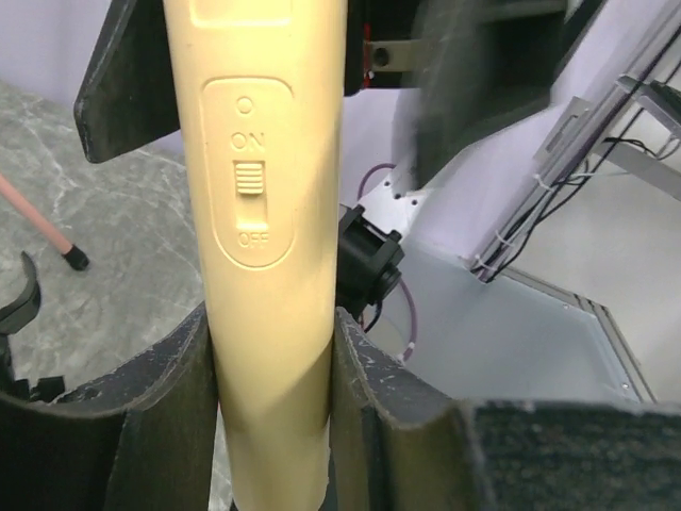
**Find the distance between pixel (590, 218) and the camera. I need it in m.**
About 0.800 meters.

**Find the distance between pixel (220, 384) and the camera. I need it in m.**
About 0.121 meters.

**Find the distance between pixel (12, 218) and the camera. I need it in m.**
About 0.486 meters.

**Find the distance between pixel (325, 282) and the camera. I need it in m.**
About 0.110 meters.

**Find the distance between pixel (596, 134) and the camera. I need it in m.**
About 0.685 meters.

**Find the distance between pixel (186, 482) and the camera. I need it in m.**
About 0.087 meters.

